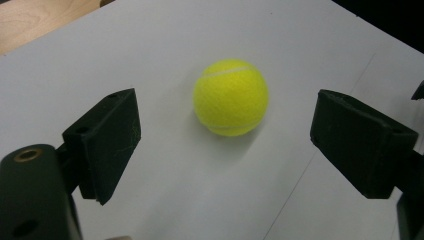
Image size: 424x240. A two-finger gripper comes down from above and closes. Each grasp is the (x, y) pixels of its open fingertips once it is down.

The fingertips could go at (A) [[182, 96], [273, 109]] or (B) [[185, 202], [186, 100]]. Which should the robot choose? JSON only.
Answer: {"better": "A", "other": "slips"}

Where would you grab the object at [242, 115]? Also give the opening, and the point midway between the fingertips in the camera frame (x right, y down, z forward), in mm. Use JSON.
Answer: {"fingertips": [[183, 82], [273, 122]], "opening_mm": 87, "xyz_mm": [14, -16, 191]}

